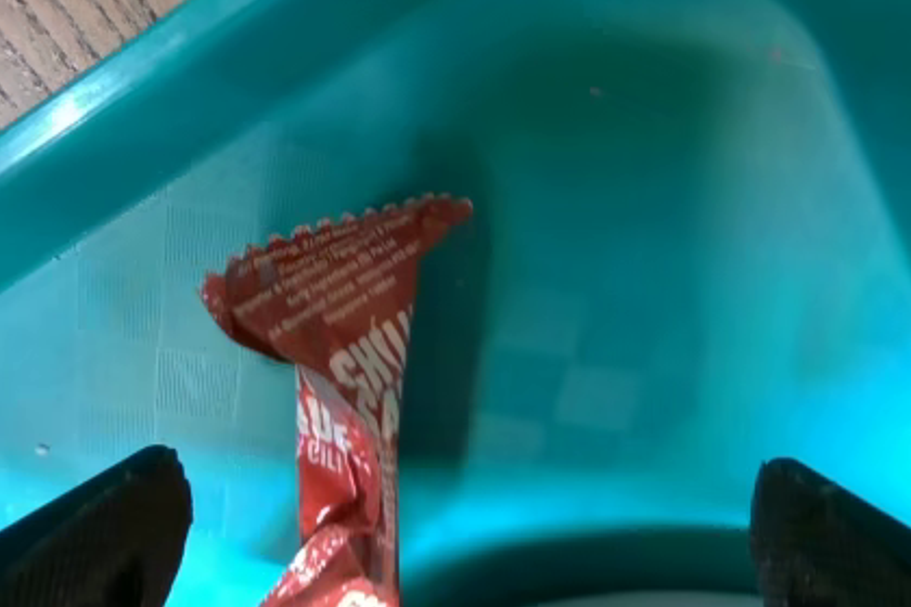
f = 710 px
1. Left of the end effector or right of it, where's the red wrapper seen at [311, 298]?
Left, I think.
